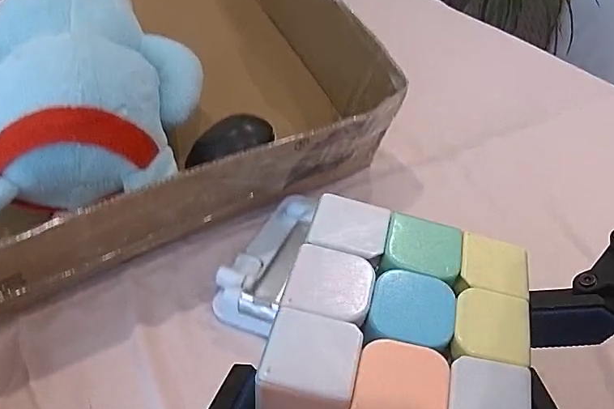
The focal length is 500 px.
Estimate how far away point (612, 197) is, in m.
0.410
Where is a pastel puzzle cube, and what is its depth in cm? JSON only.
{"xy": [394, 347], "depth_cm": 9.7}
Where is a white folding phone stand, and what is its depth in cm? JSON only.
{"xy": [256, 274], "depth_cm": 26.1}
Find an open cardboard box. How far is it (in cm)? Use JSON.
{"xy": [296, 176], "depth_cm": 30.7}
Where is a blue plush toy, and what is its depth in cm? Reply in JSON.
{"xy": [53, 104], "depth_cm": 21.0}
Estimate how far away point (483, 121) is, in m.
0.474
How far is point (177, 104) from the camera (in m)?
0.289
